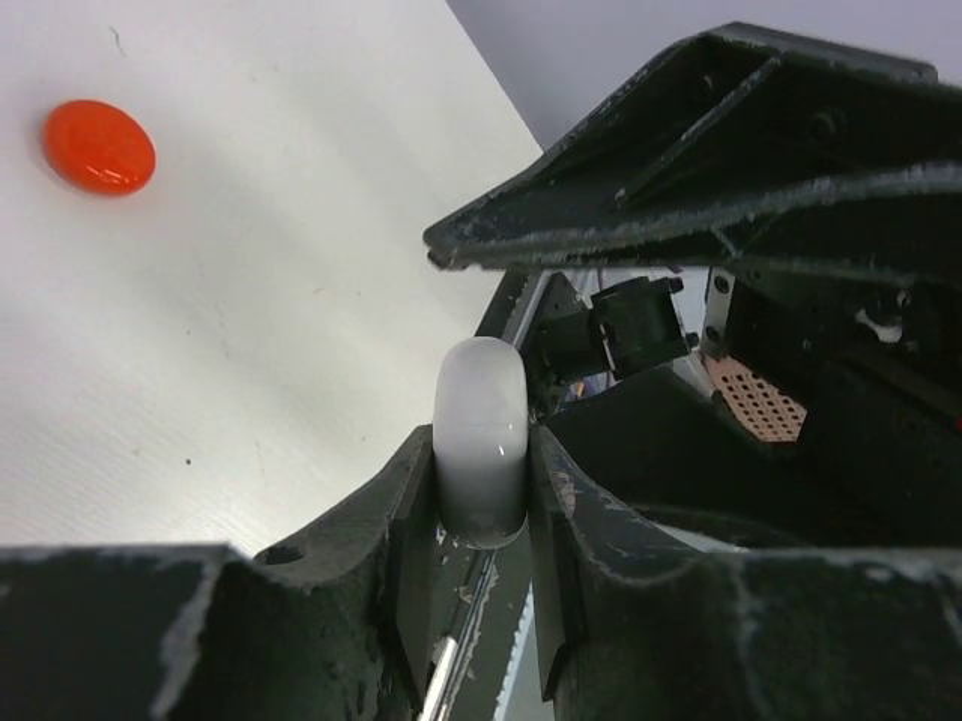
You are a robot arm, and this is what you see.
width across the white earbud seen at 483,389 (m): 0.019
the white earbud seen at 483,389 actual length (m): 0.045
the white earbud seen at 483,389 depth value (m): 0.121
